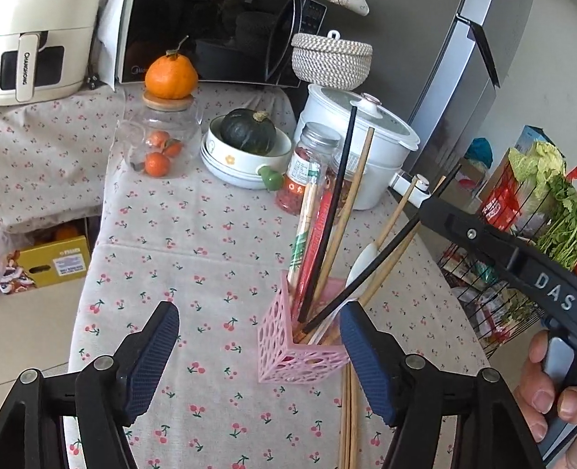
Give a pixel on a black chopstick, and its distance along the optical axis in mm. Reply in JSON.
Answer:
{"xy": [332, 207], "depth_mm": 229}

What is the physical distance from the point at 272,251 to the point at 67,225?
0.481 meters

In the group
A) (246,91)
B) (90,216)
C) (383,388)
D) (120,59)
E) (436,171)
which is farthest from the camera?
(436,171)

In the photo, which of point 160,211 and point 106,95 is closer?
point 160,211

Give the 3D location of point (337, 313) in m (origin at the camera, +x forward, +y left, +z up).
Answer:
(0.252, -0.046, -0.073)

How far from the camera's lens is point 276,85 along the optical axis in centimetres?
61.9

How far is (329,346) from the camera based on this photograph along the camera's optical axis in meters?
0.203

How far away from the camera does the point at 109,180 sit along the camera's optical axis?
0.425m

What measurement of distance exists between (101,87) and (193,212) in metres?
0.350

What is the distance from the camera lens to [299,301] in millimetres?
247

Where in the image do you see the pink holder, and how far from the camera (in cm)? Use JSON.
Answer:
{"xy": [300, 347], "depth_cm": 19.5}

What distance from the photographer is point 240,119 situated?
434mm

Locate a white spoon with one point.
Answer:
(362,262)

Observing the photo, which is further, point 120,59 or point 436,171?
point 436,171

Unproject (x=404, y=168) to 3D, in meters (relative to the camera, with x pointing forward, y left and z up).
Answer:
(0.719, -0.326, 0.182)

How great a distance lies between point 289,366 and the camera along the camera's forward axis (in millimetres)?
229

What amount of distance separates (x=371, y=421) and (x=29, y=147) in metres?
0.688

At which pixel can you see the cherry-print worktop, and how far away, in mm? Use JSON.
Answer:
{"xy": [160, 244], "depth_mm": 332}

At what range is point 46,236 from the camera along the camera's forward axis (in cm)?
44.5

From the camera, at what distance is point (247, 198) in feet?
1.523

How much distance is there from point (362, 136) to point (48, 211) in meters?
0.602
